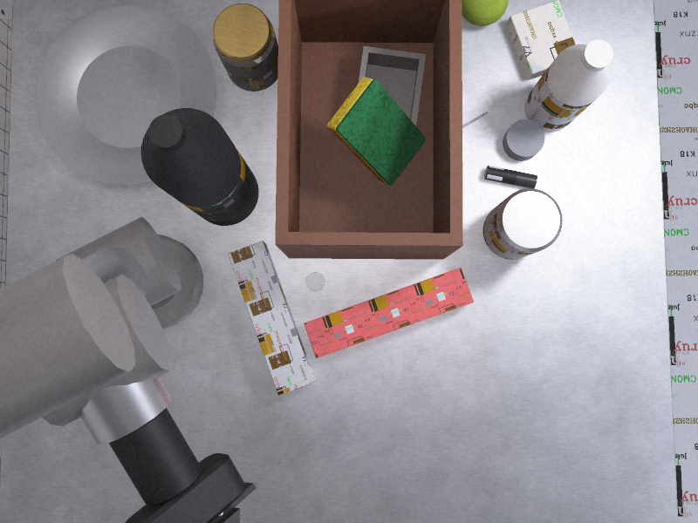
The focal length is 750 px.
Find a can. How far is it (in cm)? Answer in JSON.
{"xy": [523, 224], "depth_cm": 85.6}
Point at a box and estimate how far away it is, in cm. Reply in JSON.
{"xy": [271, 317], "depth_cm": 92.0}
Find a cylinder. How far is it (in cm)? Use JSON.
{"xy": [523, 139], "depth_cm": 95.0}
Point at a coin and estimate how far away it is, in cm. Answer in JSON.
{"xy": [315, 281], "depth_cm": 96.0}
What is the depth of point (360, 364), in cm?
95.3
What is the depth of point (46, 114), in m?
0.968
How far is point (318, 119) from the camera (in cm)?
97.6
